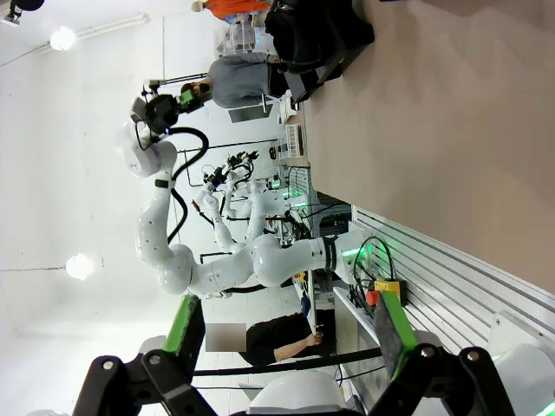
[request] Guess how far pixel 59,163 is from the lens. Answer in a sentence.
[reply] Pixel 59,163 is at a depth of 4355 mm.
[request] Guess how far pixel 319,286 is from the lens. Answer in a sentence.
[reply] Pixel 319,286 is at a depth of 2210 mm.
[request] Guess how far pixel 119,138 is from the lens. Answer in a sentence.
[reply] Pixel 119,138 is at a depth of 829 mm.
